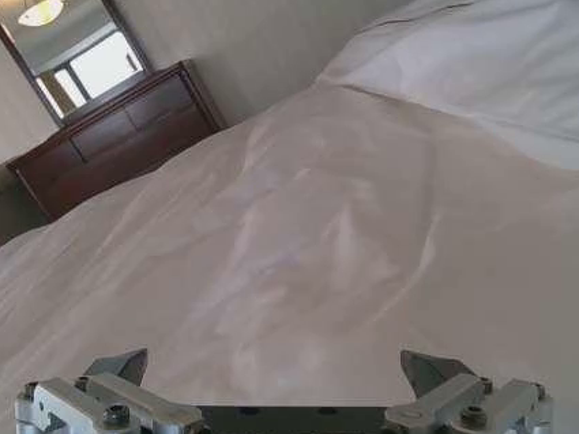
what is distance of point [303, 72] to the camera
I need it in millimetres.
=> 3343 millimetres.
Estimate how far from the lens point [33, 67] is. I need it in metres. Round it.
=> 3.17 metres.
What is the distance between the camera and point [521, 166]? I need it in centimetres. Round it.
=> 44 centimetres.
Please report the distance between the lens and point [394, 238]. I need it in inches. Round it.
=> 16 inches.
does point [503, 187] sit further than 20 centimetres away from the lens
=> Yes.
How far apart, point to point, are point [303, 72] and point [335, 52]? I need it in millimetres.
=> 228 millimetres.
